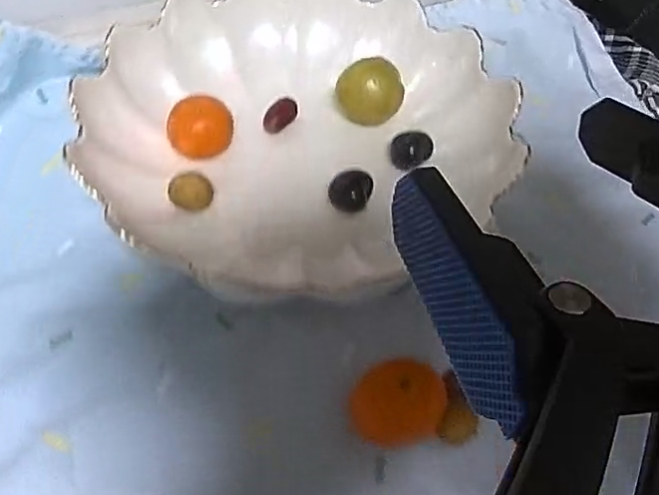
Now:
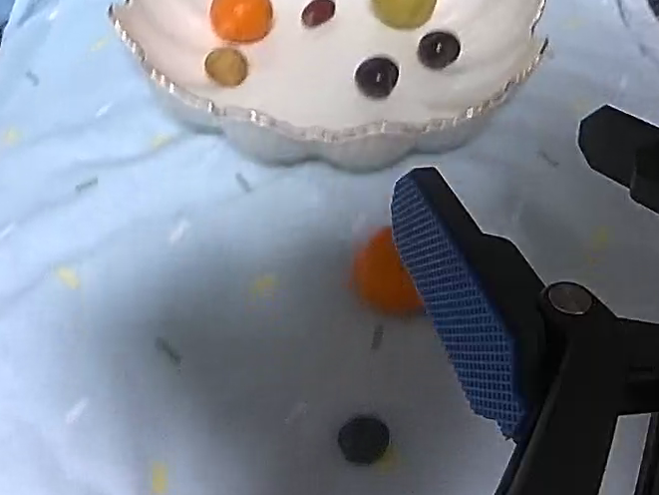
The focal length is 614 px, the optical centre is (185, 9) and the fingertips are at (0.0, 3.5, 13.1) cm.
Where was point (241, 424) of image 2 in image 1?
out of view
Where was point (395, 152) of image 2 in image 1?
[377, 273]
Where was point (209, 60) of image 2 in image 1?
[172, 187]
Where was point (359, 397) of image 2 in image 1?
out of view
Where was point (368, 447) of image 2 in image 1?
out of view
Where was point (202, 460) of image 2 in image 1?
out of view
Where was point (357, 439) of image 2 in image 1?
out of view
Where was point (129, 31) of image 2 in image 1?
[84, 172]
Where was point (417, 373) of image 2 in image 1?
out of view
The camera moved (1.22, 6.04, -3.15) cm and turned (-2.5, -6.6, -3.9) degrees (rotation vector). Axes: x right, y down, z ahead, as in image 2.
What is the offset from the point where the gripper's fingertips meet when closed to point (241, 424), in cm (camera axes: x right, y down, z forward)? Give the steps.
Match in image 1: out of view, so can't triangulate
Depth by eye ≈ 22.0 cm
Right of the camera ≈ 2.4 cm
Down from the camera ≈ 17.9 cm
From the fingertips = (right, down, depth) - fingertips = (2.4, 17.9, 22.0) - (0.0, 3.5, 13.1) = (2.4, 14.4, 8.9) cm
Would the fingertips close on that exact spot? no
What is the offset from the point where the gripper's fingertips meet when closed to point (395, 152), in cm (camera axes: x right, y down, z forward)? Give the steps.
Match in image 1: (377, 273)
Lens distortion: too large to triangulate
Depth by eye ≈ 29.7 cm
Right of the camera ≈ 10.8 cm
Down from the camera ≈ 7.3 cm
From the fingertips = (right, down, depth) - fingertips = (10.8, 7.3, 29.7) - (0.0, 3.5, 13.1) = (10.8, 3.8, 16.6) cm
Would the fingertips close on that exact spot? no
